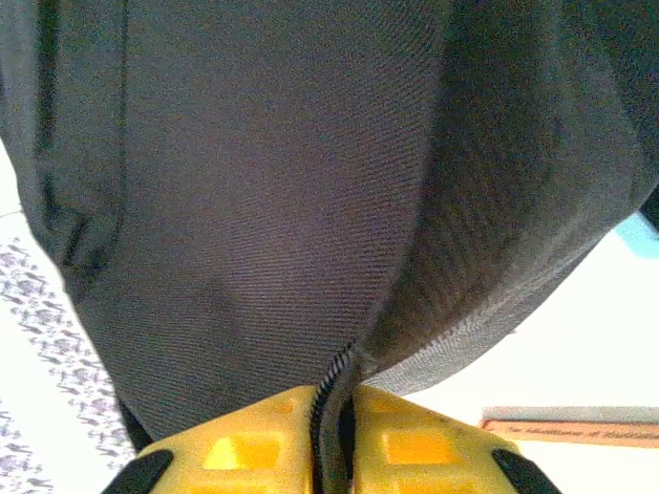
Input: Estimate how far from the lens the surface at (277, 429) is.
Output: 70 mm.
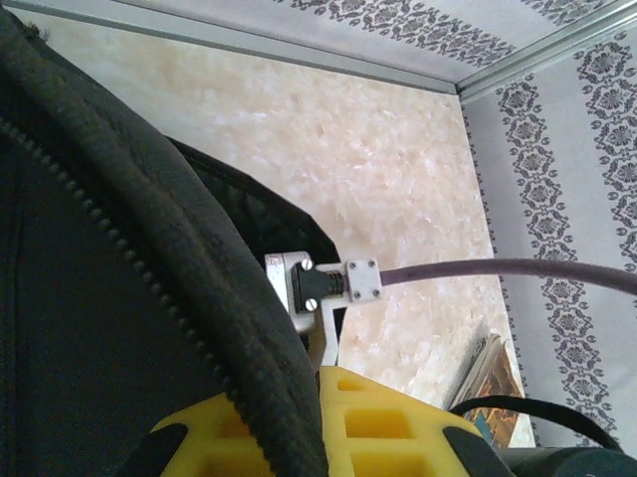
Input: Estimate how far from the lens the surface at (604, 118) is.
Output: 624 mm.
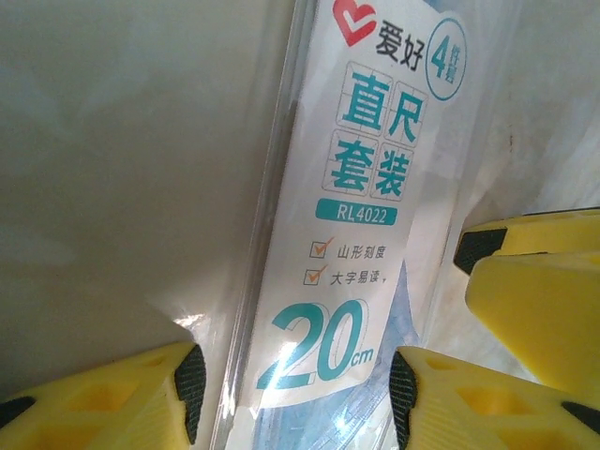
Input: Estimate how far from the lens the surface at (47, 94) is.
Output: 61 mm.
